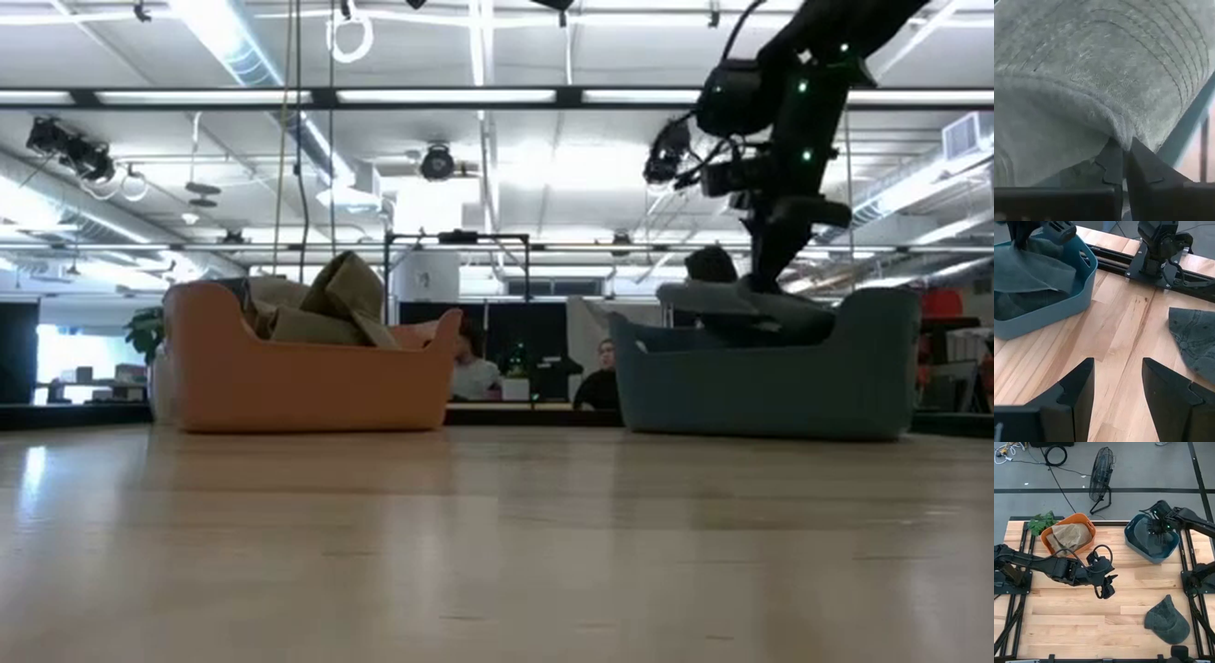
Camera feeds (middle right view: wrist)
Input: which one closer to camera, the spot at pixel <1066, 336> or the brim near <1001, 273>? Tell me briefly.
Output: It's the brim near <1001, 273>.
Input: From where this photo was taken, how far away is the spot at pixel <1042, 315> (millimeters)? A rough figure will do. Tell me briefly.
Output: The depth is 416 mm.
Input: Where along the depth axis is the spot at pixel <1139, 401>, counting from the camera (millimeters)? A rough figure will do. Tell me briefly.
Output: I'd estimate 364 mm.
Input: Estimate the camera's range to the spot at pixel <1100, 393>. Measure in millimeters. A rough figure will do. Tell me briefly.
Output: About 370 mm.
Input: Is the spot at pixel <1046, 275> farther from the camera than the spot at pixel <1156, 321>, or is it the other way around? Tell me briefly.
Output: The spot at pixel <1156, 321> is further.
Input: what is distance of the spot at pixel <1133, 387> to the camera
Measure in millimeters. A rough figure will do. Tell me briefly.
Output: Looks like 378 mm.
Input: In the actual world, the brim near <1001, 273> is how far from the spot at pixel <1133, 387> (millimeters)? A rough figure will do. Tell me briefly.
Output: Looks like 328 mm.
